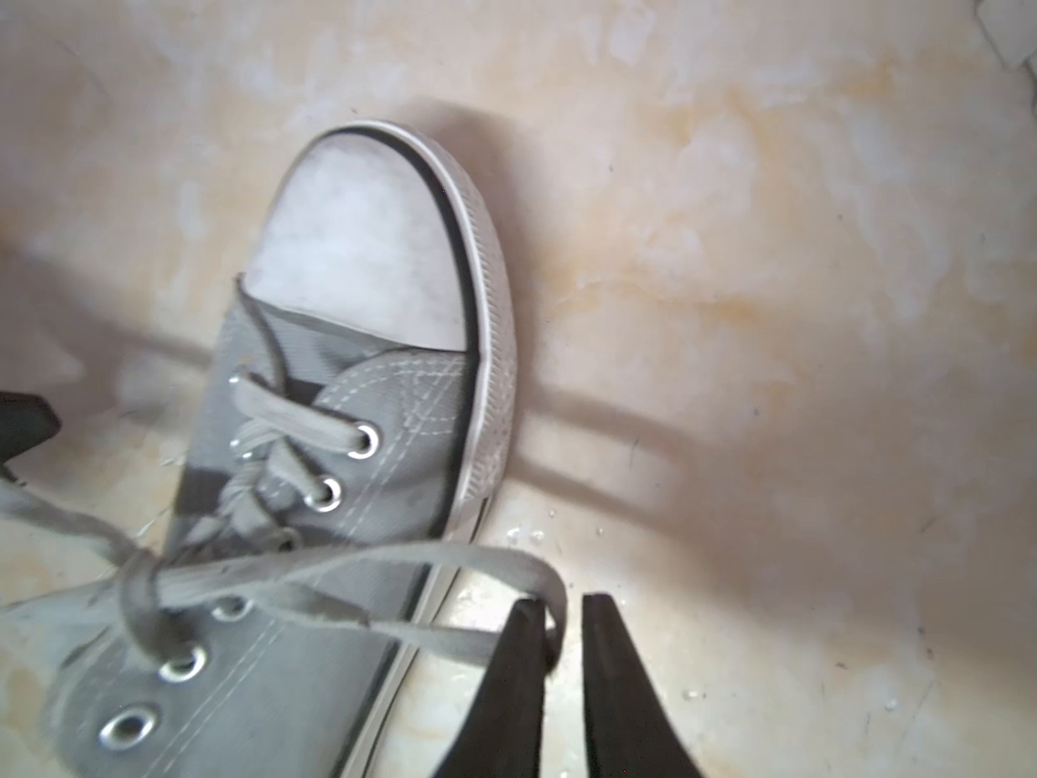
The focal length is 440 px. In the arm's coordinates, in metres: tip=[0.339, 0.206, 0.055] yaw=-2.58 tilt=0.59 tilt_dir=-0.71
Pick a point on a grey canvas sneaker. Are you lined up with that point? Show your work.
Grey canvas sneaker: at (244, 662)
Where the gripper would land: (559, 631)
Gap right in the picture ≈ -0.084 m
Gap up in the picture ≈ -0.016 m
Picture right, in the arm's axes = (cos(yaw), sin(yaw)) = (cos(-2.58), sin(-2.58)) = (-0.846, -0.533)
Picture up, in the arm's axes = (-sin(yaw), cos(yaw)) = (0.533, -0.846)
Move = gap right × picture right + gap up × picture up = -0.084 × (-0.846, -0.533) + (-0.016) × (0.533, -0.846) = (0.063, 0.058) m
Target = tip + move = (0.339, 0.206) + (0.063, 0.058) = (0.402, 0.264) m
Length of the move = √(0.063² + 0.058²) = 0.086 m
Lined up (within 0.02 m)? 0.086 ≥ 0.02, so no
